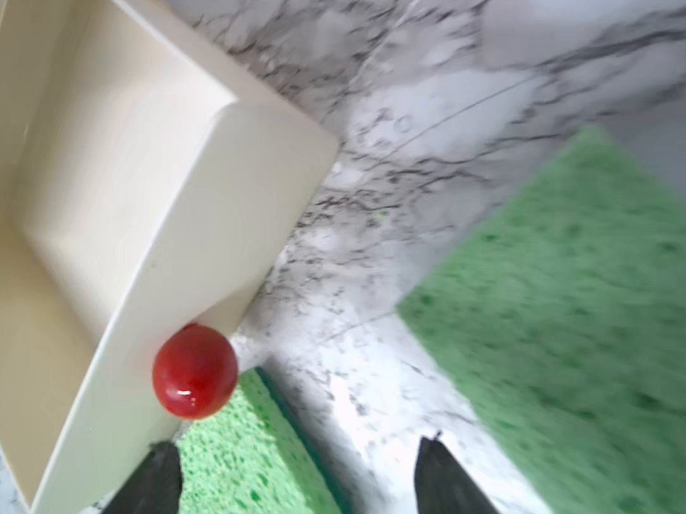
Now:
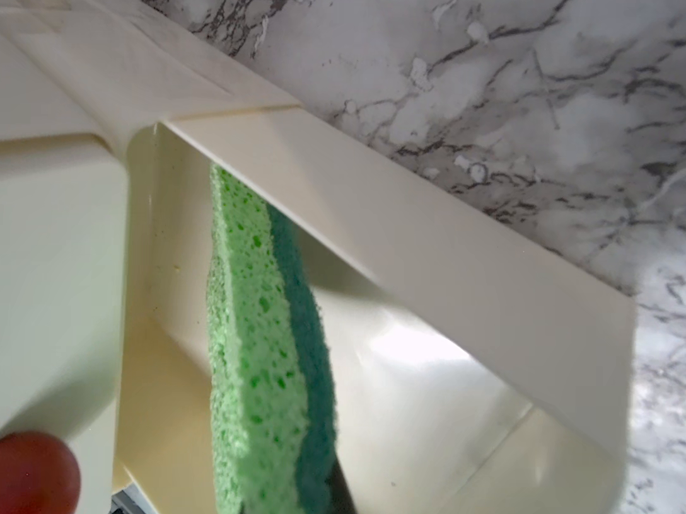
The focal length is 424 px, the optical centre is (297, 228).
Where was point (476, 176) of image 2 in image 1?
[271, 68]
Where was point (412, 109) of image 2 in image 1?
[240, 21]
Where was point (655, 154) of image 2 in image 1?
[358, 47]
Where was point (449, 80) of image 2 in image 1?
[263, 1]
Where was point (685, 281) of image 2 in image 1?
[367, 131]
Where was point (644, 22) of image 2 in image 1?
out of view
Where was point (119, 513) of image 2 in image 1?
out of view
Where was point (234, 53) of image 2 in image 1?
out of view
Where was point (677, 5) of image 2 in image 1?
out of view
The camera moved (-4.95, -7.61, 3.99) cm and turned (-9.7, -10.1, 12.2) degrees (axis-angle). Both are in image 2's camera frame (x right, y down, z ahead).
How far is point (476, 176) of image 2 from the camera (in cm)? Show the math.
In image 1: (271, 68)
Lens distortion: small, but non-square pixels can throw off triangulation
Estimated depth ≈ 12.3 cm
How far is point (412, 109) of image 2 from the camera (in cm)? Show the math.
In image 1: (240, 21)
Lens distortion: small, but non-square pixels can throw off triangulation
Estimated depth ≈ 13.1 cm
